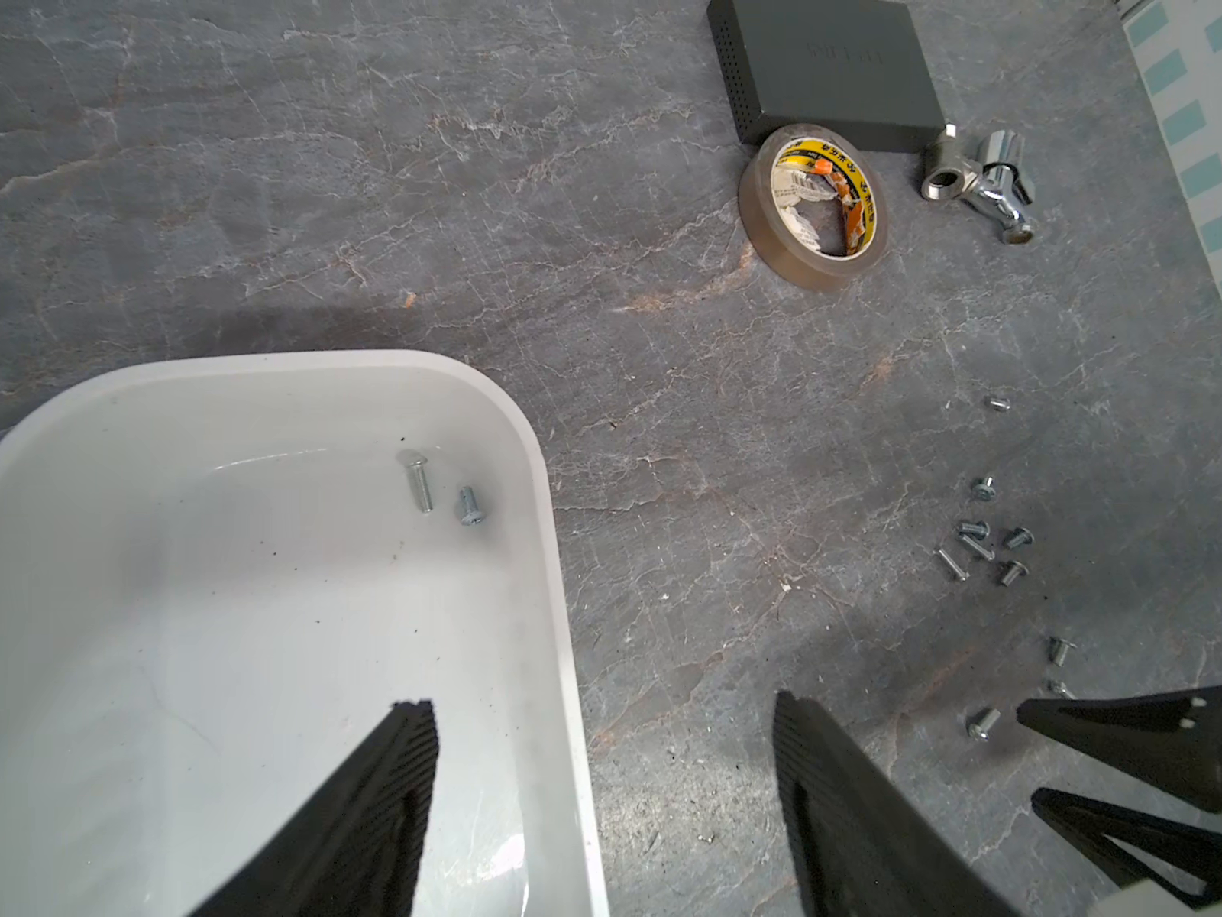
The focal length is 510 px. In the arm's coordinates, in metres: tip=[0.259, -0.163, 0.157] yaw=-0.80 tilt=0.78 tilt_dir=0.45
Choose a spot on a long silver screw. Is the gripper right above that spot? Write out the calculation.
Long silver screw: pixel (415, 466)
Where the gripper would land: (503, 655)
Error right in the image ≈ -0.043 m
Error up in the image ≈ 0.076 m
Image right, in the arm's axes = (cos(yaw), sin(yaw)) = (cos(-0.80), sin(-0.80)) = (0.697, -0.717)
Image up, in the arm's axes = (-sin(yaw), cos(yaw)) = (0.717, 0.697)
Move = error right × image right + error up × image up = -0.043 × (0.697, -0.717) + 0.076 × (0.717, 0.697) = (0.025, 0.084) m
Goal = tip + move = (0.259, -0.163) + (0.025, 0.084) = (0.284, -0.079) m
Length of the move = √(0.025² + 0.084²) = 0.088 m
Lined up (within 0.02 m)? 0.088 ≥ 0.02, so no
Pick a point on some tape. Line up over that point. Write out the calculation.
Tape: pixel (806, 163)
Where the gripper would land: (503, 655)
Error right in the image ≈ 0.182 m
Error up in the image ≈ 0.276 m
Image right, in the arm's axes = (cos(yaw), sin(yaw)) = (cos(-0.80), sin(-0.80)) = (0.697, -0.717)
Image up, in the arm's axes = (-sin(yaw), cos(yaw)) = (0.717, 0.697)
Move = error right × image right + error up × image up = 0.182 × (0.697, -0.717) + 0.276 × (0.717, 0.697) = (0.325, 0.062) m
Goal = tip + move = (0.259, -0.163) + (0.325, 0.062) = (0.584, -0.101) m
Length of the move = √(0.325² + 0.062²) = 0.331 m
Lined up already (within 0.02 m)? 0.331 ≥ 0.02, so no
